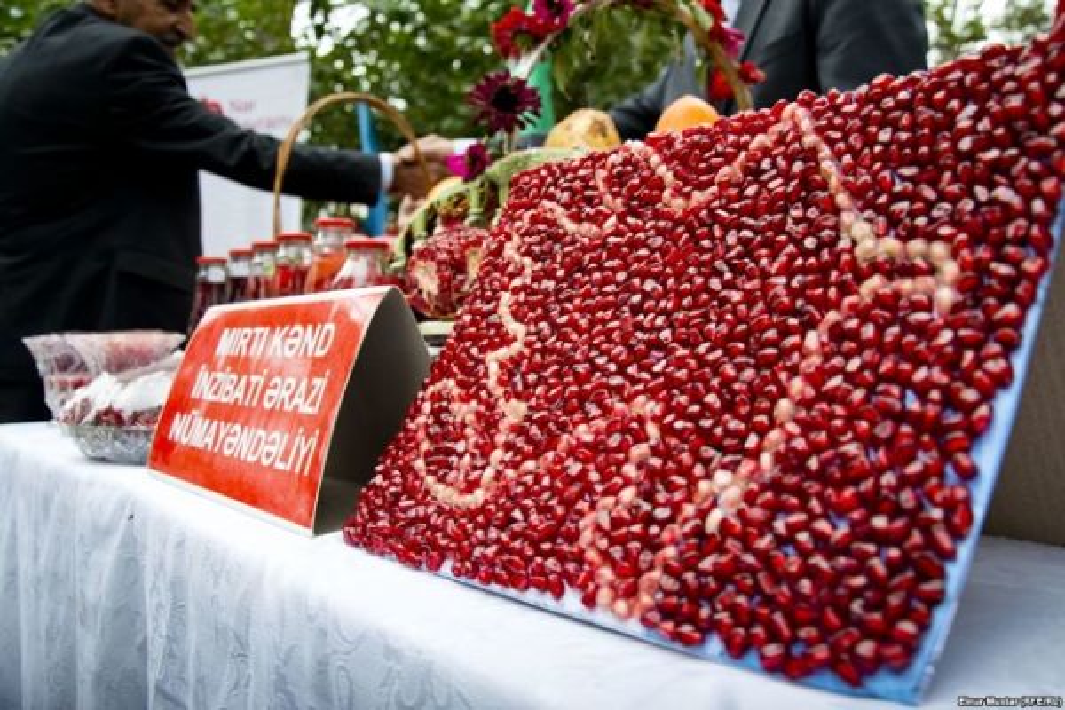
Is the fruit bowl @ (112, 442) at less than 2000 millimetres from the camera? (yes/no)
yes
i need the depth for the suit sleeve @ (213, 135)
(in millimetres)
around 2056 millimetres
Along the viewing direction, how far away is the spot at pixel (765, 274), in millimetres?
around 865 millimetres
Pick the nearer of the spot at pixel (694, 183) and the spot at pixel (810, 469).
the spot at pixel (810, 469)
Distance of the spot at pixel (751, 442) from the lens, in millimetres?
around 824 millimetres
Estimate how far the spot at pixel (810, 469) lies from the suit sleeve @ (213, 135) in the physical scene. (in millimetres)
around 1583 millimetres
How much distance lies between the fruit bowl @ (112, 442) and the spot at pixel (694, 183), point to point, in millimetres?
around 797 millimetres
